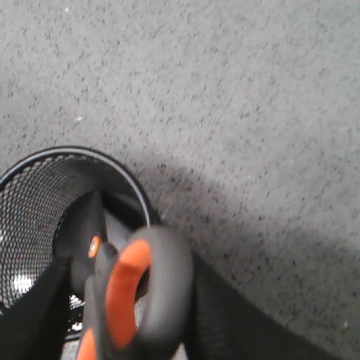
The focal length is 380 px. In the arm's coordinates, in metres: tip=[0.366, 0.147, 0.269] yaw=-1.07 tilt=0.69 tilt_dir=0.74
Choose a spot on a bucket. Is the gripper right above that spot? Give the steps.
Bucket: at (29, 217)
Going straight down, the gripper lands at: (130, 282)
Gap right in the image ≈ -0.071 m
Gap up in the image ≈ 0.040 m
Image right, in the arm's axes = (cos(yaw), sin(yaw)) = (cos(-1.07), sin(-1.07)) = (0.480, -0.877)
Image up, in the arm's axes = (-sin(yaw), cos(yaw)) = (0.877, 0.480)
Move = gap right · image right + gap up · image up = -0.071 · (0.480, -0.877) + 0.040 · (0.877, 0.480) = (0.001, 0.081) m
Goal = tip + move = (0.366, 0.147) + (0.001, 0.081) = (0.367, 0.228) m
Length of the move = √(0.001² + 0.081²) = 0.081 m
Lined up (within 0.02 m)? 0.081 ≥ 0.02, so no
